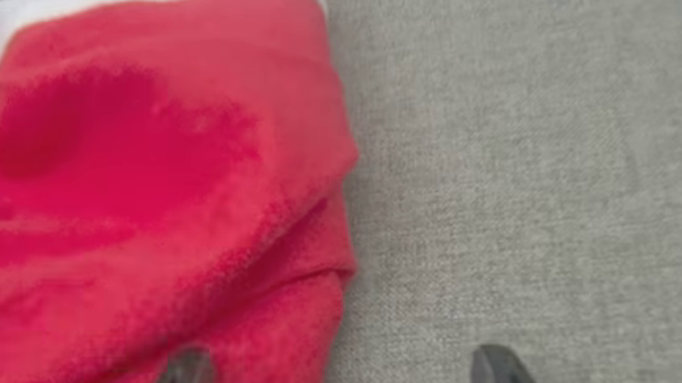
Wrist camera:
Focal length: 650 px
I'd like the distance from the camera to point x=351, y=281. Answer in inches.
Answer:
Approx. 5 in
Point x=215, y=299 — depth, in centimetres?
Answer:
Approx. 11 cm
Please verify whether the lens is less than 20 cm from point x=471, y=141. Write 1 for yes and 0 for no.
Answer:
1
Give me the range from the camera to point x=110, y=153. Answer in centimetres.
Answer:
Approx. 12 cm
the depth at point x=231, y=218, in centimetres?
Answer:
Approx. 11 cm
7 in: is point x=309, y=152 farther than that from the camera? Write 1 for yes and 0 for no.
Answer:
0
